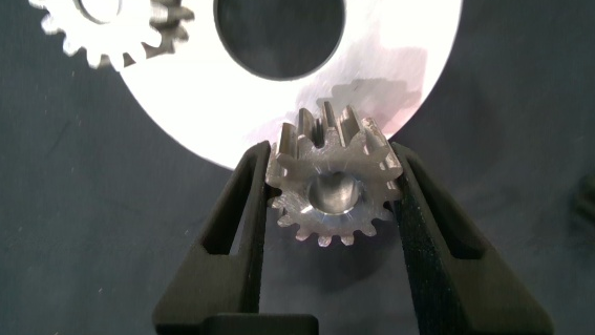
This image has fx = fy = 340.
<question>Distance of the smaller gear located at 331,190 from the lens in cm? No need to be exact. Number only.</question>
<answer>11</answer>
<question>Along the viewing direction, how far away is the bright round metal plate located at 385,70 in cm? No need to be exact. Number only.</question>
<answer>14</answer>
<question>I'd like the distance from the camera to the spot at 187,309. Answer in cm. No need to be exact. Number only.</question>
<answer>7</answer>
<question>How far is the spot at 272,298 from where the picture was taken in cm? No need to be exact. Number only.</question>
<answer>20</answer>
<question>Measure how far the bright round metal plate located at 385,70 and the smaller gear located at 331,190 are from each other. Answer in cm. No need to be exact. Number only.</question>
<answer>6</answer>
